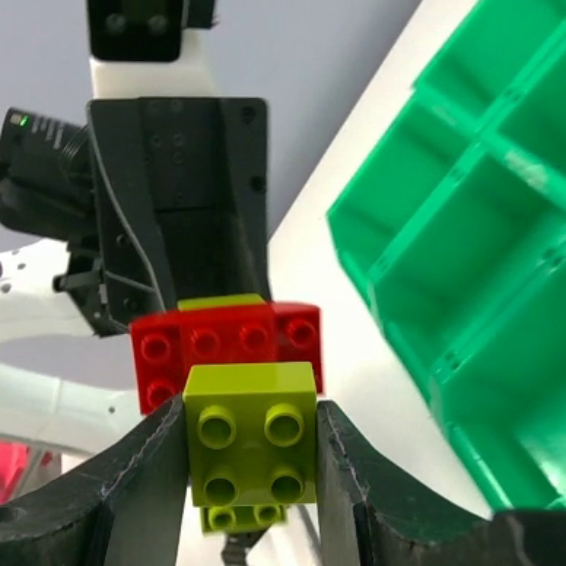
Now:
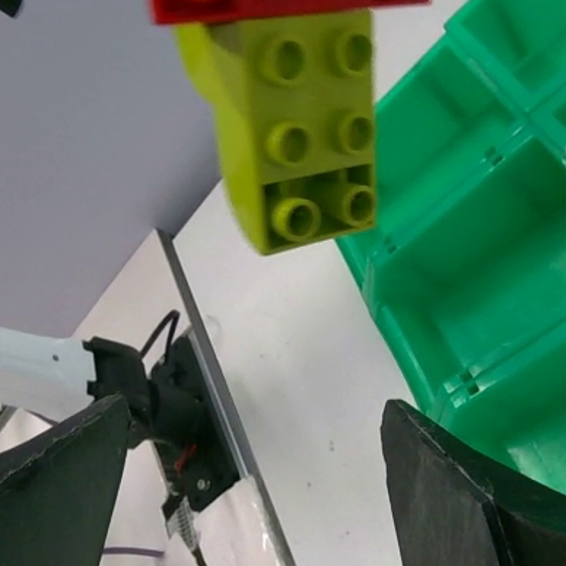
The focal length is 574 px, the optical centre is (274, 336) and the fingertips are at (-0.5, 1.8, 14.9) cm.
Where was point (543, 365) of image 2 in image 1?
[512, 334]
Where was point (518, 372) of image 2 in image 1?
[490, 342]
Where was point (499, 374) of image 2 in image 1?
[475, 347]
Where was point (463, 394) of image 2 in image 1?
[447, 372]
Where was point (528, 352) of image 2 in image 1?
[495, 322]
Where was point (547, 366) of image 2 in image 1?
[518, 336]
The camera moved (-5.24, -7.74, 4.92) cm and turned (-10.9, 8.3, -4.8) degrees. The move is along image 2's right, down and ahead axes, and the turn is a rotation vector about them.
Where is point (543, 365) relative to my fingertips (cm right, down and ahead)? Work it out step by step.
Same point in image 1: (512, 334)
Lens distortion: small
Without the rotation = (512, 334) rotated by (10.9, -8.3, 4.8) degrees = (426, 242)
Parallax in y = 242 − 365 = -123 px
Pixels from centre = 242 − 336 = -94 px
Depth = (focal length × move down − pixels from centre × move ahead) / parallax = (574 × (-7.74) − (-94) × 4.92) / (-123) = (-4442.76 − (-462.48)) / (-123) = -3980.28 / (-123) = 32.4 cm
Right of the camera = (x − centre x) × depth / focal length = (543 − 274) × 32.4 / 574 = 15.2 cm
Down from the camera = (y − centre y) × depth / focal length = (365 − 336) × 32.4 / 574 = 1.6 cm
From the fingertips = (right, down, depth) − fingertips = (15.2, 1.6, 32.4) − (-0.5, 1.8, 14.9) = (15.7, -0.2, 17.5) cm
Between the fingers? no
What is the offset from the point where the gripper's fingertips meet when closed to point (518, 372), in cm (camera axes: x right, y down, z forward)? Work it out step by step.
Same point in image 1: (490, 342)
Lens distortion: small
Without the rotation = (490, 342) rotated by (10.9, -8.3, 4.8) degrees = (405, 248)
Parallax in y = 248 − 372 = -124 px
Pixels from centre = 248 − 336 = -88 px
Depth = (focal length × move down − pixels from centre × move ahead) / parallax = (574 × (-7.74) − (-88) × 4.92) / (-124) = (-4442.76 − (-432.96)) / (-124) = -4009.8 / (-124) = 32.3 cm
Right of the camera ≈ 13.9 cm
Down from the camera ≈ 2.0 cm
From the fingertips = (right, down, depth) − fingertips = (13.9, 2.0, 32.3) − (-0.5, 1.8, 14.9) = (14.4, 0.2, 17.4) cm
Between the fingers? no
